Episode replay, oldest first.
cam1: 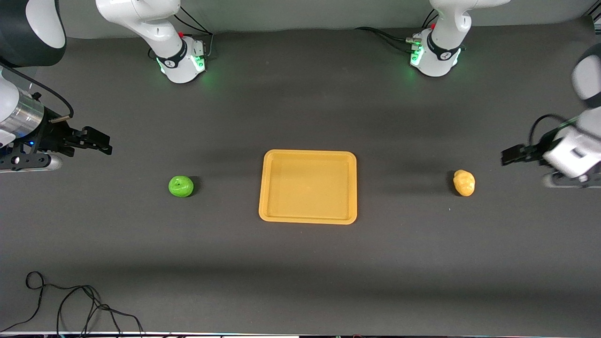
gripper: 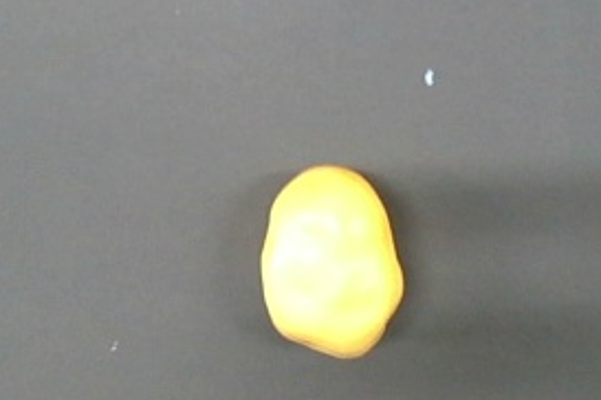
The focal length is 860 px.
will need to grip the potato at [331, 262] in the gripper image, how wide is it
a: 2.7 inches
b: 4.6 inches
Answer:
a
